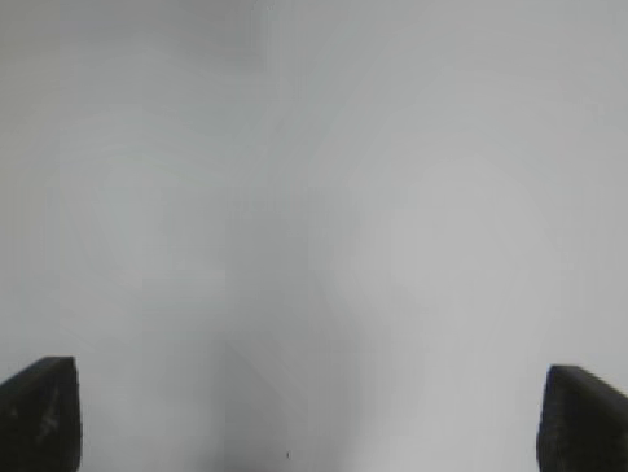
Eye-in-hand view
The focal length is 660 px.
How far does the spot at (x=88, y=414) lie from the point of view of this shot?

about 317 mm

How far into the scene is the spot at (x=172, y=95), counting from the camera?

about 274 mm

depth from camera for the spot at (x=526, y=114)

about 276 mm

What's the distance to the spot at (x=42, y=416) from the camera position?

about 106 mm

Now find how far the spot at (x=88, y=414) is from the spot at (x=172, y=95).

about 155 mm

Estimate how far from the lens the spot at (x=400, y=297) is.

about 301 mm

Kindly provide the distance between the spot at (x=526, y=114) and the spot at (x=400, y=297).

about 94 mm

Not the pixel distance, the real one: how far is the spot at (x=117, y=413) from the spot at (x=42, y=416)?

about 223 mm

